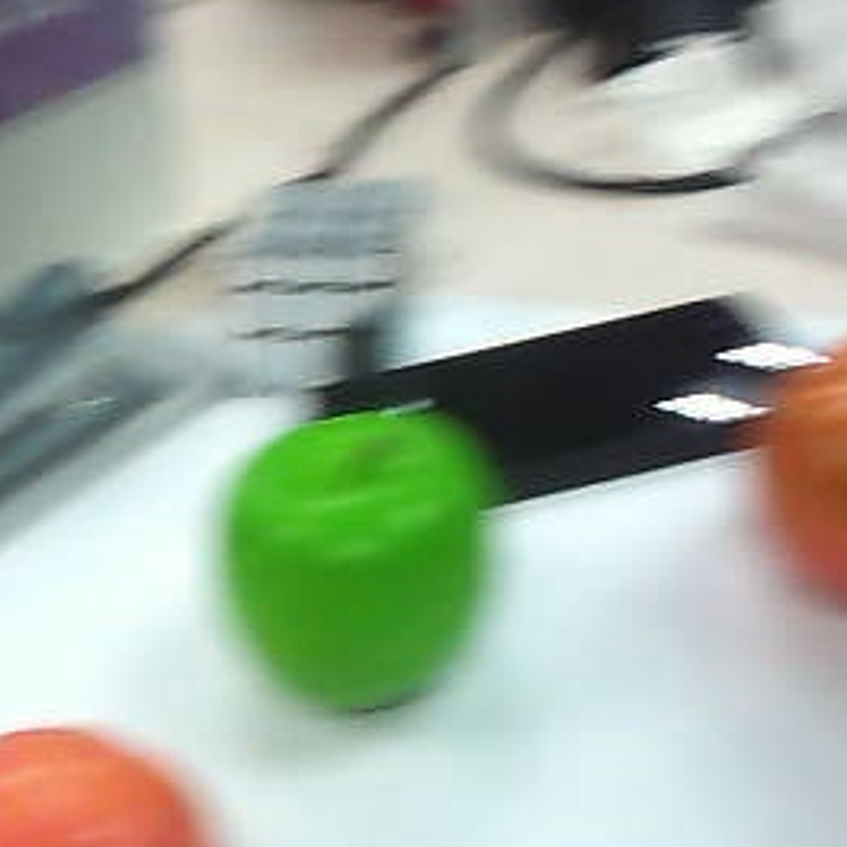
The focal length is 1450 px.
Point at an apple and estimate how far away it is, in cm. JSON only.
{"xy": [357, 556], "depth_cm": 36.8}
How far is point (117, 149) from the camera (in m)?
0.607
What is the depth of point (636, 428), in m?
0.485
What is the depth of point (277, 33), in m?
0.840
